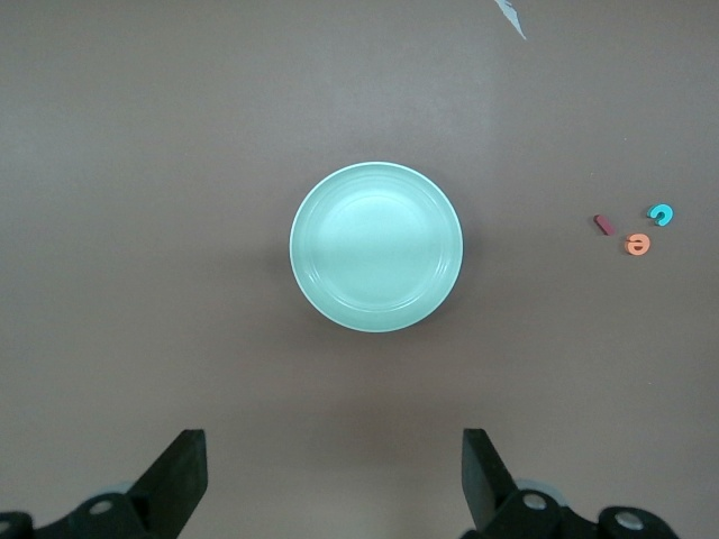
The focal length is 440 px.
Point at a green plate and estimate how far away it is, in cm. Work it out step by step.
Position in the image: (375, 238)
Edges: (290, 247), (462, 247)
Apparent size = 462 − 290 = 172 px
Real size ≈ 19.7 cm
Distance = focal length × real size ÷ apparent size = 440 × 19.7 ÷ 172 = 50.4 cm
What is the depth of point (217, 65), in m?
0.482
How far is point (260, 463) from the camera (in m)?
0.590
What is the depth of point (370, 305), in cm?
52.6
